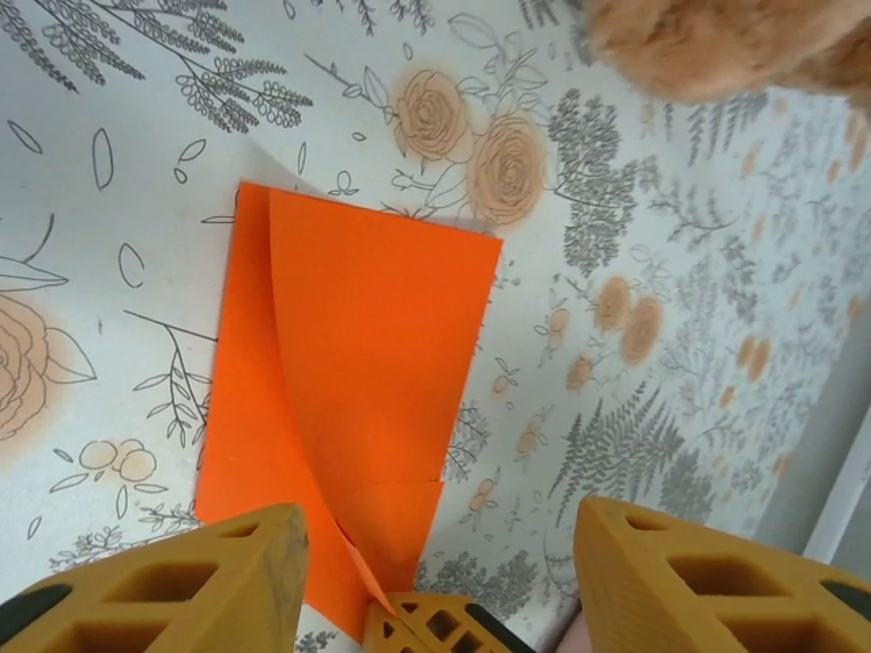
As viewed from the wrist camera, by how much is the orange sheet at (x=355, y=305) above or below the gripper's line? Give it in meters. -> up: 0.005
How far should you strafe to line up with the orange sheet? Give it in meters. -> left: 0.026
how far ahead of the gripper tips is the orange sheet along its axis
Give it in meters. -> 0.087
